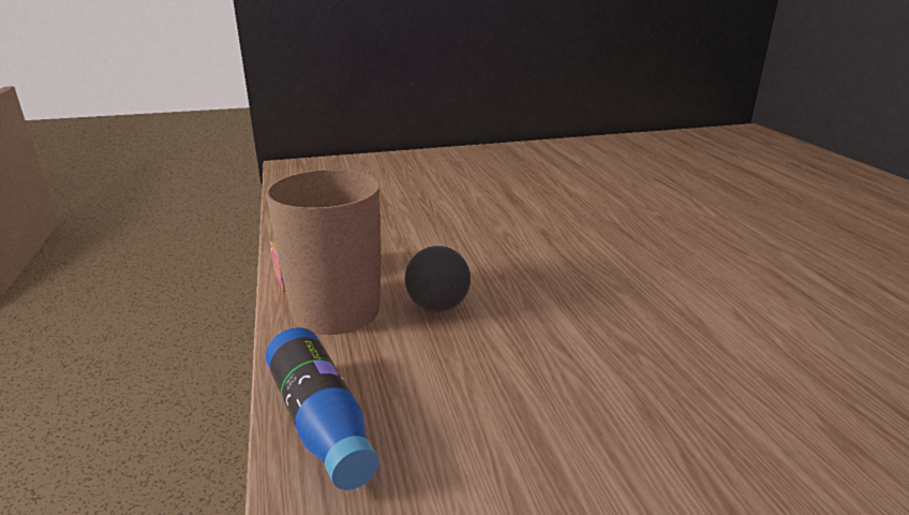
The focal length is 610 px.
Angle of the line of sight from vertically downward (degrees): 63
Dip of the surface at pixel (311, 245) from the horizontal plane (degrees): 88
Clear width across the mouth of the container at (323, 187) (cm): 9.0
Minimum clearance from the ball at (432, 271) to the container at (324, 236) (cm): 2.2
